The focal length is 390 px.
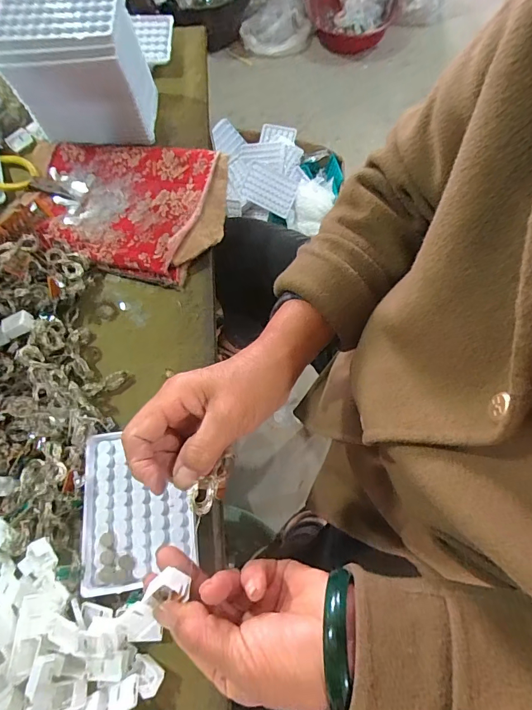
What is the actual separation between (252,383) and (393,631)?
0.16 m

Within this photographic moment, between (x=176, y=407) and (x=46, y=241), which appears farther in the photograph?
(x=46, y=241)

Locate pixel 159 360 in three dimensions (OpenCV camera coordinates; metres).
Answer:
(-0.107, 0.006, 0.399)

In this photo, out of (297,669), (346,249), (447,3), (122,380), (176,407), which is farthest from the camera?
(447,3)

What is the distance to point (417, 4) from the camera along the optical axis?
1.43 meters

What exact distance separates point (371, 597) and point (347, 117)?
1.56 meters

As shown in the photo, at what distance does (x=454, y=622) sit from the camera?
21.1 cm

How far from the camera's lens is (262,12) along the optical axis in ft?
4.81

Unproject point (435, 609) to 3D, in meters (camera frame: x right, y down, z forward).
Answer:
(0.098, 0.146, 0.218)

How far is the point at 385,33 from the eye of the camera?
1.46 meters

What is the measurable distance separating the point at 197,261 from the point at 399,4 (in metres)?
1.65

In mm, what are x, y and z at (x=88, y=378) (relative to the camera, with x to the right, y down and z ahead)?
(-175, 24, 393)

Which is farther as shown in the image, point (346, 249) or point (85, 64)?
point (85, 64)

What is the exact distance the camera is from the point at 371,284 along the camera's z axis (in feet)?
0.97

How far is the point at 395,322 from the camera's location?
0.826ft

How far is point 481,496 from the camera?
196mm

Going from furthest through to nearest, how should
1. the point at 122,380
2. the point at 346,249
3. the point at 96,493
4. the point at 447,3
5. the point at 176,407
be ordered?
1. the point at 447,3
2. the point at 122,380
3. the point at 96,493
4. the point at 346,249
5. the point at 176,407

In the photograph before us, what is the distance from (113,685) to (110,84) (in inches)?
21.68

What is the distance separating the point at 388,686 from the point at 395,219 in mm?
299

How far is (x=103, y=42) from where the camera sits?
388 mm

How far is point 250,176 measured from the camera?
0.94 m

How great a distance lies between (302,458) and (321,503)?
0.58 m

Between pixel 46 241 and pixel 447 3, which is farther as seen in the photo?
pixel 447 3
